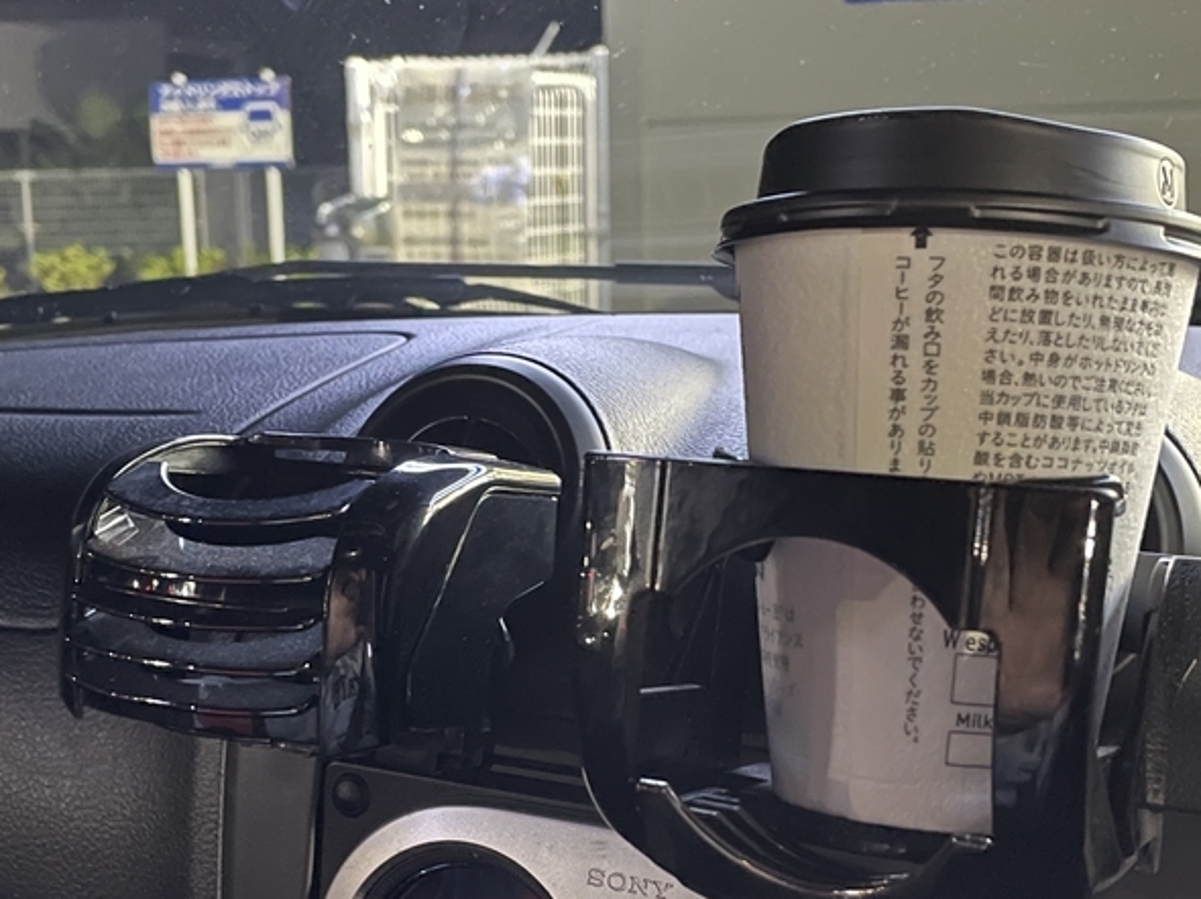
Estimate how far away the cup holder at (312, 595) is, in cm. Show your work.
Opposite edges: (74, 536), (540, 586)
Physical size: about 10.8 cm
Size in the image = sqrt((540 - 74)^2 + (586 - 536)^2) = 469 px
Focal length: about 1830 px
Depth = focal length * physical size / size in the image = 1830 * 10.8 / 469 = 42.1 cm
